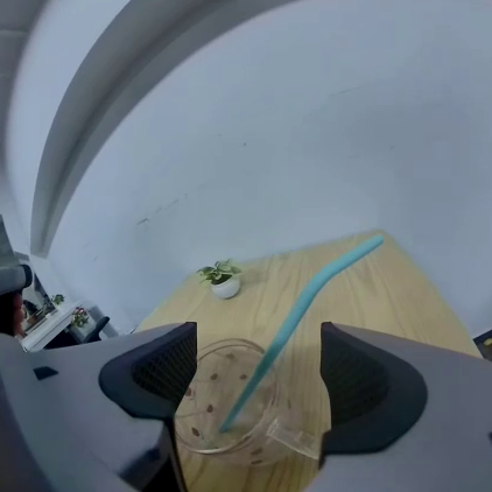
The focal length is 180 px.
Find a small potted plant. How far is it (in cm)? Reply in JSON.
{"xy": [222, 275], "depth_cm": 35.1}
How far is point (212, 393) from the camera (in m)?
0.17
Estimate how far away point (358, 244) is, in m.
0.37
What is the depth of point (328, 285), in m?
0.30
